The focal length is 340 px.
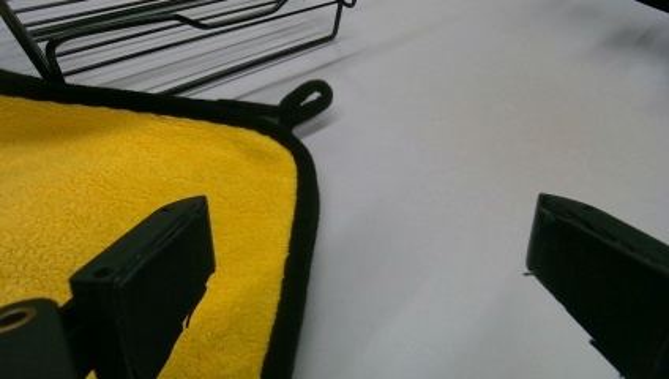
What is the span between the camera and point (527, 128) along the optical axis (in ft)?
0.83

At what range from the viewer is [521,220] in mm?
197

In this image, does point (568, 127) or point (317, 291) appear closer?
point (317, 291)

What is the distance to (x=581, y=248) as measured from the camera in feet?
0.24

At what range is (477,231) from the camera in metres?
0.19

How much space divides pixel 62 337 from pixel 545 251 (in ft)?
0.32

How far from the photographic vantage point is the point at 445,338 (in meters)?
0.15

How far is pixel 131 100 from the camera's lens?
0.19 m

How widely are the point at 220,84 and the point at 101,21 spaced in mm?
120

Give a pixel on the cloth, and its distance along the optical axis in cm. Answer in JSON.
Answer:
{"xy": [144, 196], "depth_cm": 16.6}

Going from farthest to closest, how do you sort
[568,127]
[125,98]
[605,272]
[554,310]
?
[568,127]
[125,98]
[554,310]
[605,272]

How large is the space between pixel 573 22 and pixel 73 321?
502 mm

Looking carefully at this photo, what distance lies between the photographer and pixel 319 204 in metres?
0.18

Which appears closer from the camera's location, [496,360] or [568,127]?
[496,360]

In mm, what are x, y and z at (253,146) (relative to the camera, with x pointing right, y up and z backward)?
(-45, 24, -190)

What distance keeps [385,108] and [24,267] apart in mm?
213

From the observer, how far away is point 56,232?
5.88 inches

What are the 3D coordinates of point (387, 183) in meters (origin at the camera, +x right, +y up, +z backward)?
(0.030, 0.003, -0.200)
